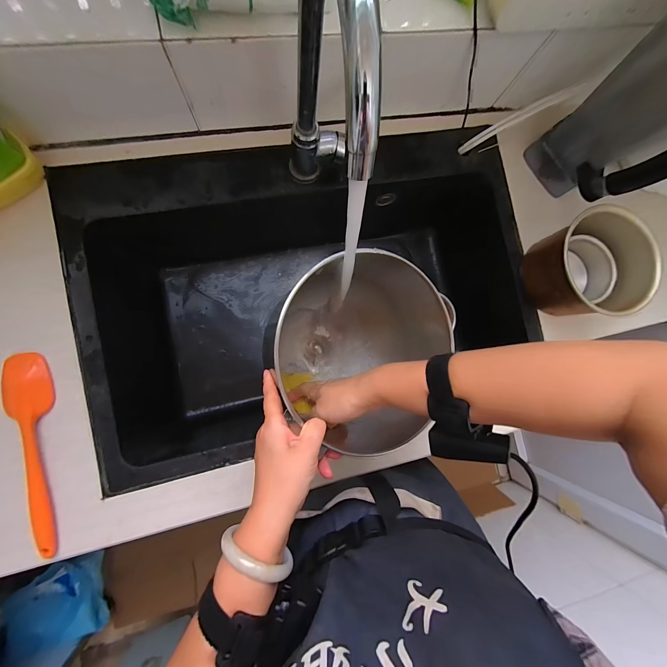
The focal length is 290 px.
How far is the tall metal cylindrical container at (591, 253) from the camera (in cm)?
46.3
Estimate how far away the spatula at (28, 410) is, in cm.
37.3
